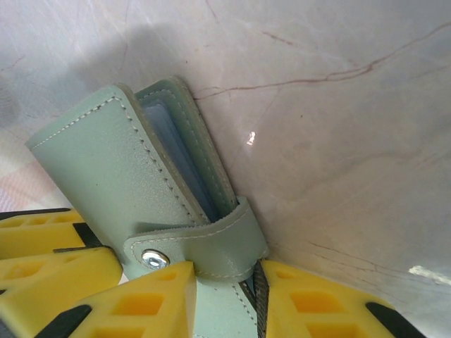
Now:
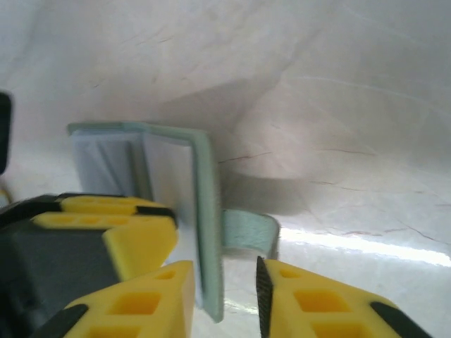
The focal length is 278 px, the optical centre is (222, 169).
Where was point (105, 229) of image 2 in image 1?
moved
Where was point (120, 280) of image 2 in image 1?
moved
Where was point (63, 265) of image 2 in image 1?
out of view
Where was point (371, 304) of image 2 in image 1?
on the gripper
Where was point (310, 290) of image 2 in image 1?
on the gripper
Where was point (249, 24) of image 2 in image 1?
out of view
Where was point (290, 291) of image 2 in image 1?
on the gripper
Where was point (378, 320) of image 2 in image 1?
on the gripper
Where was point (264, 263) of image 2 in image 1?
on the gripper
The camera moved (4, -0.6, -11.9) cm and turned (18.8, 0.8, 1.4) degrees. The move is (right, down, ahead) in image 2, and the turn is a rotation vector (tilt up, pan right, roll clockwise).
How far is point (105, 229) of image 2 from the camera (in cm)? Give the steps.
Match in image 1: it moved, so can't triangulate
Depth ≈ 11.7 cm
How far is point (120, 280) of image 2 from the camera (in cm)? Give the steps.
Match in image 1: it moved, so can't triangulate
Depth ≈ 11.8 cm
